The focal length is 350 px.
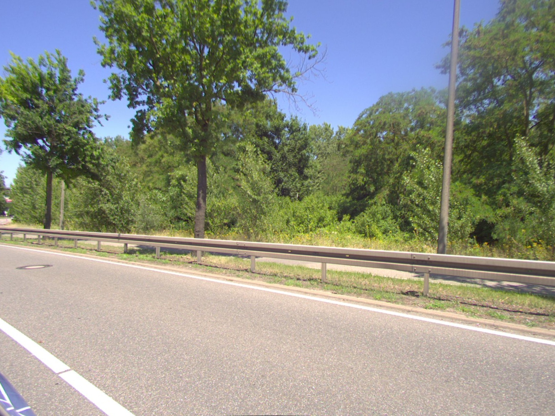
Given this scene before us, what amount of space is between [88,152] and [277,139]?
14217mm

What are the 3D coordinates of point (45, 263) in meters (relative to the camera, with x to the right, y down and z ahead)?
(-7.00, 1.64, 10.32)

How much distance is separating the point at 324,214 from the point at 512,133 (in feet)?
33.7

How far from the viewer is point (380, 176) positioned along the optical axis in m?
25.8

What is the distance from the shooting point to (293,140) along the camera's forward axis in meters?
29.7

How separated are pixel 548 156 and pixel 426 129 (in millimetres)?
8894

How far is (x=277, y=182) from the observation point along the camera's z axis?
89.8ft

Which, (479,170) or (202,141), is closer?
(202,141)

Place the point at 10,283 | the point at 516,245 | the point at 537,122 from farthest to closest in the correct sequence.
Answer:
1. the point at 537,122
2. the point at 516,245
3. the point at 10,283

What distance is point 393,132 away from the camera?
24.8 m

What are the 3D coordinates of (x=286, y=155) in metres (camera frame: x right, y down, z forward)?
(0.71, -4.12, 28.21)

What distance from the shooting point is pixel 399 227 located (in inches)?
790

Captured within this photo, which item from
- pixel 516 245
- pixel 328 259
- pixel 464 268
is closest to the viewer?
pixel 464 268

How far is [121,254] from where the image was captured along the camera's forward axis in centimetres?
1205

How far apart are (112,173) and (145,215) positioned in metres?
4.30

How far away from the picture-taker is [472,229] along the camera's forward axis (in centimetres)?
1267

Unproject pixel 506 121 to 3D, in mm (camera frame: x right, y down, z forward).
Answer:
(11640, -4300, 17889)

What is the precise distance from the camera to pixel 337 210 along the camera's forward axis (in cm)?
2327

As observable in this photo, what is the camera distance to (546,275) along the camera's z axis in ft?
14.6

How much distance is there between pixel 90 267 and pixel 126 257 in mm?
1464

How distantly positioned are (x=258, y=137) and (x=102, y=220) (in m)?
13.6

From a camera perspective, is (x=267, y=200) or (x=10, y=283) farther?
(x=267, y=200)

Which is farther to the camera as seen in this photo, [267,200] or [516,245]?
[267,200]
